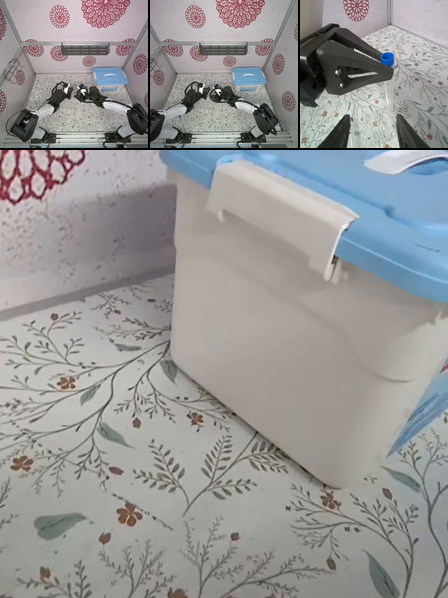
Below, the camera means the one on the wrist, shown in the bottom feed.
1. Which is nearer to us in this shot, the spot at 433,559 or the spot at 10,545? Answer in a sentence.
In the depth comparison of the spot at 433,559 and the spot at 10,545, the closer one is the spot at 10,545.
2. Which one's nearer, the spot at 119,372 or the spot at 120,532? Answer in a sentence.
Weighing the spot at 119,372 against the spot at 120,532 for camera distance, the nearer is the spot at 120,532.
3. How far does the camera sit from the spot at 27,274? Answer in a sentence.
The distance between the camera and the spot at 27,274 comes out to 56.0 cm.
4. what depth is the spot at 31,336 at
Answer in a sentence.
The range from the camera to the spot at 31,336 is 49.3 cm.
